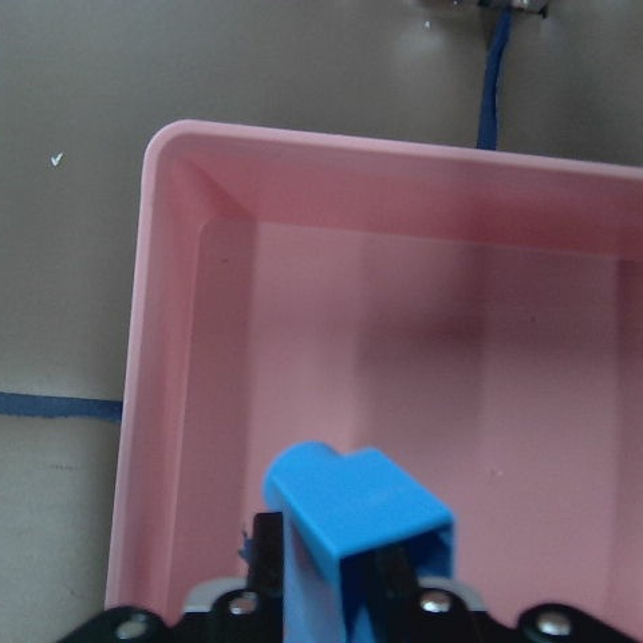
1. How far laterally do the gripper fingers have to travel to be aligned with the blue block?
0.6 cm right
2. Up or down from the gripper's aim in the wrist cam: how far to the blue block?
0.7 cm up
3. What's the distance from my viewpoint to the blue block?
(1) 50.0 cm (2) 85.8 cm (3) 29.2 cm (4) 17.0 cm
(4)
